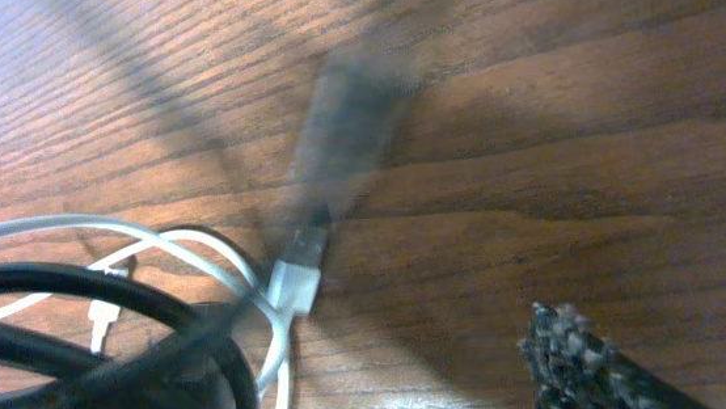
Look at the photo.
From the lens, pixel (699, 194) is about 3.7 in away.
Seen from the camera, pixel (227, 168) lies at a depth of 6.2 in.
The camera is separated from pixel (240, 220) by 6.0 in.
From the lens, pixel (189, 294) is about 6.3 in away.
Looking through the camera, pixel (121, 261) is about 7.0 in away.
